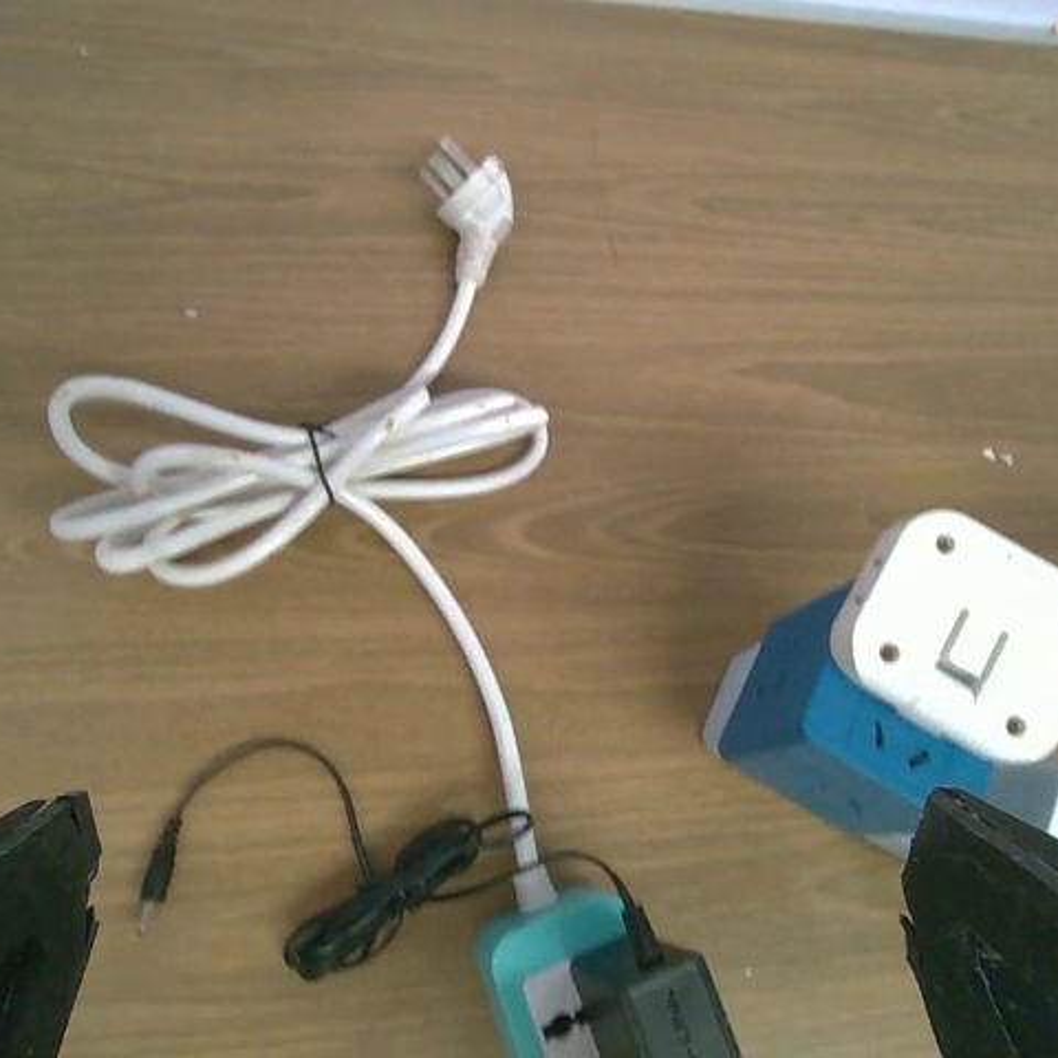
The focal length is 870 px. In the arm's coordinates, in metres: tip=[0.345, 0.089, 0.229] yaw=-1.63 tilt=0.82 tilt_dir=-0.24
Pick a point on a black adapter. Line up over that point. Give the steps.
Black adapter: at (657, 1008)
Where the gripper would land: (380, 856)
Gap right in the picture ≈ 0.066 m
Gap up in the picture ≈ -0.038 m
Picture right, in the arm's axes = (cos(yaw), sin(yaw)) = (cos(-1.63), sin(-1.63)) = (-0.059, -0.998)
Picture up, in the arm's axes = (-sin(yaw), cos(yaw)) = (0.998, -0.059)
Move = gap right · picture right + gap up · picture up = 0.066 · (-0.059, -0.998) + (-0.038) · (0.998, -0.059) = (-0.042, -0.064) m
Goal = tip + move = (0.345, 0.089) + (-0.042, -0.064) = (0.303, 0.025) m
Distance to move = √((-0.042)² + (-0.064)²) = 0.077 m
Already lined up (within 0.02 m)? 0.077 ≥ 0.02, so no
